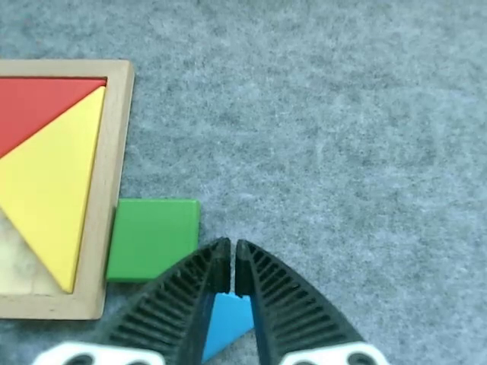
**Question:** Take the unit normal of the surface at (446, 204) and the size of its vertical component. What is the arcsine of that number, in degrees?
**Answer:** 90

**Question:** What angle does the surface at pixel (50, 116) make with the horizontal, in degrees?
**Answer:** 2

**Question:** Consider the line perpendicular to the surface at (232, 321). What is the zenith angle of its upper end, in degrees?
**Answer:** 1

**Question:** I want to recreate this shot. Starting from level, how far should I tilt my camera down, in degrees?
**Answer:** 72

